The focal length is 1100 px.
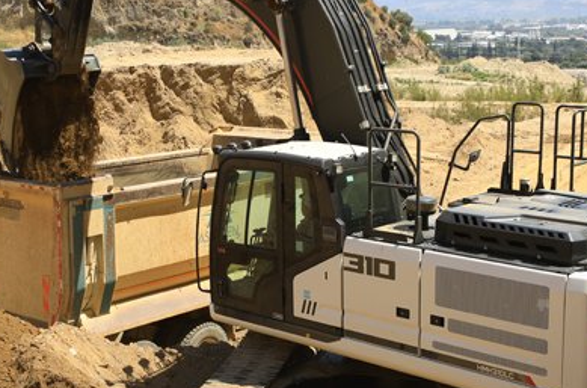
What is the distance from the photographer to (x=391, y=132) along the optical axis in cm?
752

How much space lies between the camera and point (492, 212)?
746 cm

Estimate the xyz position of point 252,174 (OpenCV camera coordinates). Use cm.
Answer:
(-30, -14, 805)

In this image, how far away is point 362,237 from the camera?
756 cm

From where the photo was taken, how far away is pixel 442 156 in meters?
22.4

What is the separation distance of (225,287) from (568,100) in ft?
76.0

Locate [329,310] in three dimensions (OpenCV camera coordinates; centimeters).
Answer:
(25, 80, 768)

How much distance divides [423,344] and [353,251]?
776 mm

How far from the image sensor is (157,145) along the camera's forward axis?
20.1 m

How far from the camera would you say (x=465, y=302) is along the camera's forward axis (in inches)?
276

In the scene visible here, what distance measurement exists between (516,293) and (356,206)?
4.83ft

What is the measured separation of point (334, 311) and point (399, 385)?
981mm

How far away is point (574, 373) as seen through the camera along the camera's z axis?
6.59 m

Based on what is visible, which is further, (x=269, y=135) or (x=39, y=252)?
(x=269, y=135)

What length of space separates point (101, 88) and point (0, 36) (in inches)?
679

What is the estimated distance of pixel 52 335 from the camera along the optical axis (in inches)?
331

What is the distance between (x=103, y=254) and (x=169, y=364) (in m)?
1.12

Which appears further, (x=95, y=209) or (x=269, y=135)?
(x=269, y=135)

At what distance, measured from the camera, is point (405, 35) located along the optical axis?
53.9m

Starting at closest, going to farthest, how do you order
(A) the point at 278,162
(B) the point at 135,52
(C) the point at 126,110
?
(A) the point at 278,162 → (C) the point at 126,110 → (B) the point at 135,52

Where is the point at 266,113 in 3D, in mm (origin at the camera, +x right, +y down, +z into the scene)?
(-537, -1571, 21631)

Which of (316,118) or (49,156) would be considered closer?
(316,118)

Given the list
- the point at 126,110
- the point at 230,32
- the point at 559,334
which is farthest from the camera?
the point at 230,32
